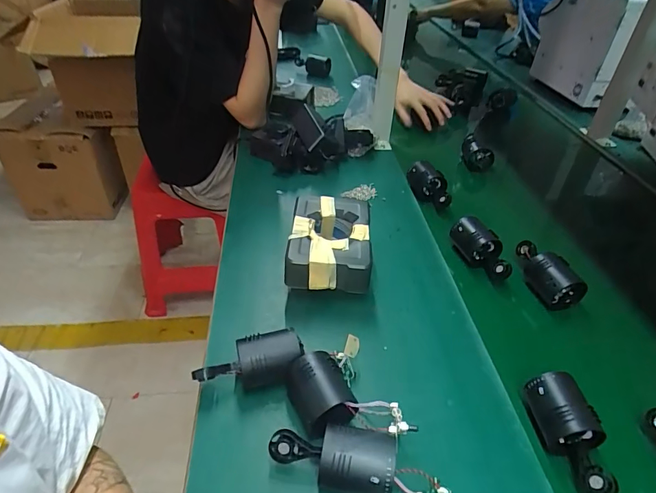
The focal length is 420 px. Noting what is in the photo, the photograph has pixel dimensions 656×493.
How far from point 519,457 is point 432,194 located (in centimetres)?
50.4

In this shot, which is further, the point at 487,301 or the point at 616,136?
the point at 616,136

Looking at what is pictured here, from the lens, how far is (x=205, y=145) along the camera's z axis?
1088 millimetres

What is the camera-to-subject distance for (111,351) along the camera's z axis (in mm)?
1369

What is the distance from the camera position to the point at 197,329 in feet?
4.90

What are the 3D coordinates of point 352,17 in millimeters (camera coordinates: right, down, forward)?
(69, -646, 1181)

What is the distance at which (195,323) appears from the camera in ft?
4.96

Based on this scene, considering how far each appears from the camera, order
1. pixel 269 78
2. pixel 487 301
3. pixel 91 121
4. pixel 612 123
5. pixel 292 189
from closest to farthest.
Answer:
pixel 487 301 → pixel 292 189 → pixel 269 78 → pixel 612 123 → pixel 91 121

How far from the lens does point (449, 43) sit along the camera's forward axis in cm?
237.7

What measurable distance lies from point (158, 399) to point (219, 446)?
983 millimetres

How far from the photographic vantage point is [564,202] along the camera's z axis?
1183mm

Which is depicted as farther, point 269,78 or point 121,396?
point 121,396

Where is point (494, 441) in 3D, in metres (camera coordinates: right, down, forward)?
(0.174, 0.204, 0.437)

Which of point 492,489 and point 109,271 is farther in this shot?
point 109,271

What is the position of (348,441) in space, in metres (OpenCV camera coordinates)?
(0.018, 0.174, 0.374)

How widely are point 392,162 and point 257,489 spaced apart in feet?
2.30

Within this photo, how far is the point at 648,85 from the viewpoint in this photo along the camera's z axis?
920 mm

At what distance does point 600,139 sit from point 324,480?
1.15 m

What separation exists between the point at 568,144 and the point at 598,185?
186mm

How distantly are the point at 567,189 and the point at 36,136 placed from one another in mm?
2106

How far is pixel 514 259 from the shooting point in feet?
2.21

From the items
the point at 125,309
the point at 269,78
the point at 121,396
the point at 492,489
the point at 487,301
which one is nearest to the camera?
the point at 492,489

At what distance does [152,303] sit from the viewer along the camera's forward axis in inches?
60.05
